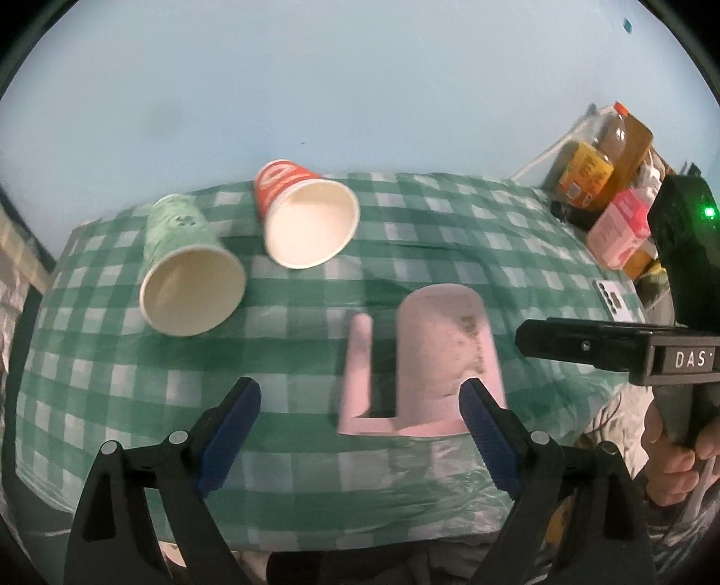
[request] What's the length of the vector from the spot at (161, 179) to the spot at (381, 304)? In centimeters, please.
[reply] 34.7 cm
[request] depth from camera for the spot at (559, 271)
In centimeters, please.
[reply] 31.2 cm
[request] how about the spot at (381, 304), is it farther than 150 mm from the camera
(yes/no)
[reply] yes
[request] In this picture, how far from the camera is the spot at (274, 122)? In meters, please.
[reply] 0.278 m
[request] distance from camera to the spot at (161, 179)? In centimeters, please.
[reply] 28.6 cm
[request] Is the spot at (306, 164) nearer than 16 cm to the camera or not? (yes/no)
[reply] no
